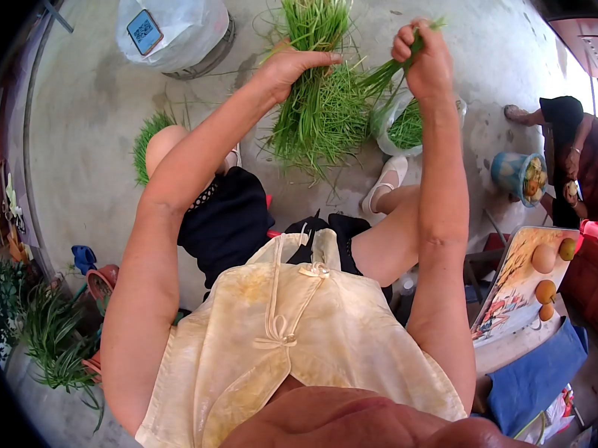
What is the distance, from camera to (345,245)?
0.50 metres

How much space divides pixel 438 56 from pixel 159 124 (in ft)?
2.88

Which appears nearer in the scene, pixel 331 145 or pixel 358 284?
pixel 358 284

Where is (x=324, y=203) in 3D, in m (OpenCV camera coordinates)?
(0.093, -0.075, 0.844)

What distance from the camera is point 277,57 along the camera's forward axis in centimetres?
23.2

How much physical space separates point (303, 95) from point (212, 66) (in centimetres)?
59.0

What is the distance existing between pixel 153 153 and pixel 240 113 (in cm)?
16.9

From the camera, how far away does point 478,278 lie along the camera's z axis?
0.88 metres

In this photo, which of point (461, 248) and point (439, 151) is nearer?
point (439, 151)

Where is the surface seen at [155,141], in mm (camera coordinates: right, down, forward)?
(-237, -131, 303)

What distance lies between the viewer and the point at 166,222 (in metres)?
0.27

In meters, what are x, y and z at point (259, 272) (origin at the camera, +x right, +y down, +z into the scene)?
(-0.054, 0.065, 0.305)

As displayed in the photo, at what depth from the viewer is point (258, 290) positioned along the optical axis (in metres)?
0.28

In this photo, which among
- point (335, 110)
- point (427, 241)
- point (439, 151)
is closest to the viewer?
point (439, 151)

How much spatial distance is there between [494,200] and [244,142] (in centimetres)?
115.2

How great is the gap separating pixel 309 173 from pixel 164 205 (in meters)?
0.57

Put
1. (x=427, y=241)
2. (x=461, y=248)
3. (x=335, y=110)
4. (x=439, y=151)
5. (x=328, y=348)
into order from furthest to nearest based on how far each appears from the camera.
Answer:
(x=335, y=110)
(x=427, y=241)
(x=461, y=248)
(x=439, y=151)
(x=328, y=348)

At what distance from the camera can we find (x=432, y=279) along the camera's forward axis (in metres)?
0.27

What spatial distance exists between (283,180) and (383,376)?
0.69 m

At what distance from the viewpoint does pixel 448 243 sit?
0.963ft

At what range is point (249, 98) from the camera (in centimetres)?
25.0

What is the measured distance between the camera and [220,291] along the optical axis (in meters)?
0.23

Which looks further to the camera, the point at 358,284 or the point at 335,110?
the point at 335,110
